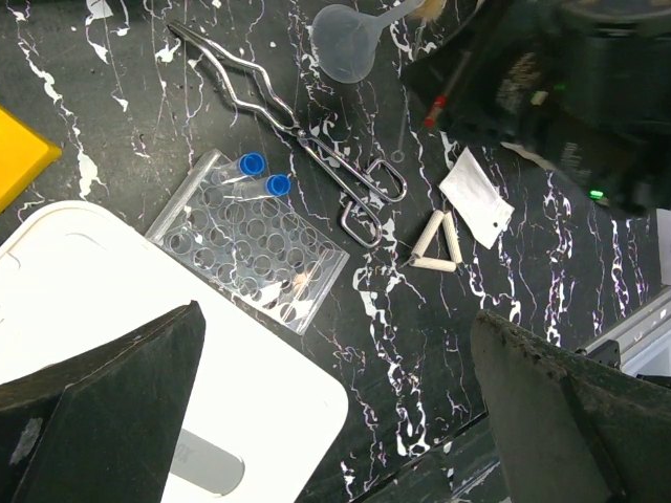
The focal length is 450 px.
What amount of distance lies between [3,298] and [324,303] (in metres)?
0.228

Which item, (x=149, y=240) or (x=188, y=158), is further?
(x=188, y=158)

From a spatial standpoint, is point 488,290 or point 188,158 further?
point 488,290

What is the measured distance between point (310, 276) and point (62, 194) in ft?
0.594

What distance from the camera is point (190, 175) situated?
32.8 centimetres

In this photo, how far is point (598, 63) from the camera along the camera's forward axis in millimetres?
163

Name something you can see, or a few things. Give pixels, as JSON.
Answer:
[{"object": "clear gridded well plate", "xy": [244, 241]}]

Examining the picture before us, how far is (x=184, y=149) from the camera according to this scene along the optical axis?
329 millimetres

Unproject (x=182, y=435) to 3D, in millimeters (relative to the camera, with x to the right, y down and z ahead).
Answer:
(-111, 134, 328)

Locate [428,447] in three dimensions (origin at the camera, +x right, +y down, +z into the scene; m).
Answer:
(0.098, 0.208, 0.473)

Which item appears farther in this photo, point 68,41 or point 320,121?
point 320,121

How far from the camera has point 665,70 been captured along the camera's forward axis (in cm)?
15.6

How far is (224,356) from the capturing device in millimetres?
342

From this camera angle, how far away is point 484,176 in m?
0.477

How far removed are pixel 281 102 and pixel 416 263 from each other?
0.636ft

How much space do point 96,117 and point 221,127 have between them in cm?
8.3

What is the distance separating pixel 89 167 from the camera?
300 millimetres

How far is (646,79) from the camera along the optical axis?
160 millimetres
